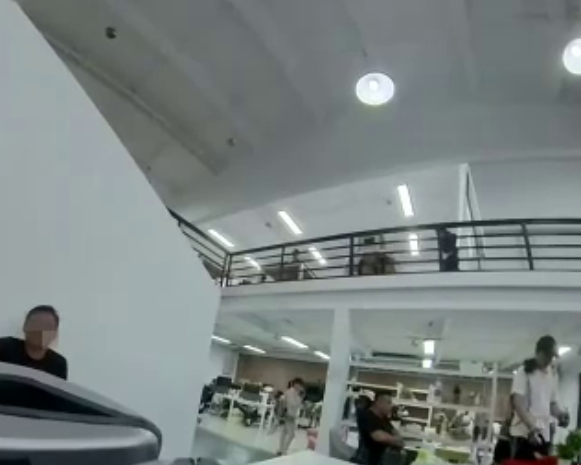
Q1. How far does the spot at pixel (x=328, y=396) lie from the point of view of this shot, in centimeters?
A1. 357.1 centimeters, roughly.

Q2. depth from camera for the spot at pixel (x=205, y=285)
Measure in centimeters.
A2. It's 285.1 centimeters away.

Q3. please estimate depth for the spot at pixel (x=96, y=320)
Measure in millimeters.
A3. I'd say 1594 millimeters.

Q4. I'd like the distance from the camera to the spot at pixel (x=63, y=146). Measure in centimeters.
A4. Roughly 163.7 centimeters from the viewpoint.

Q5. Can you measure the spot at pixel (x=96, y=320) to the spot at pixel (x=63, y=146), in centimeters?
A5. Somewhere around 134.9 centimeters.

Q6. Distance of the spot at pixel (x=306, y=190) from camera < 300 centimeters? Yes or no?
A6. No

